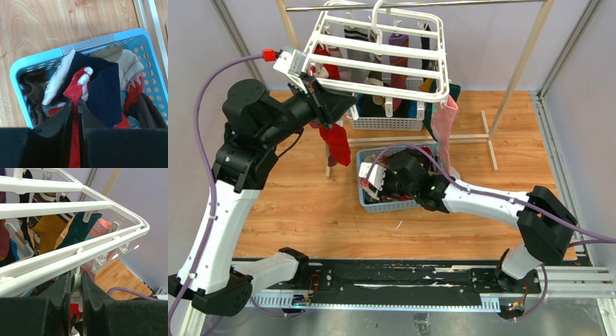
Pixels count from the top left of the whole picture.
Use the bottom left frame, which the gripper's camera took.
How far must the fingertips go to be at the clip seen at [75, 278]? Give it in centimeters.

It measures 2.4 cm.

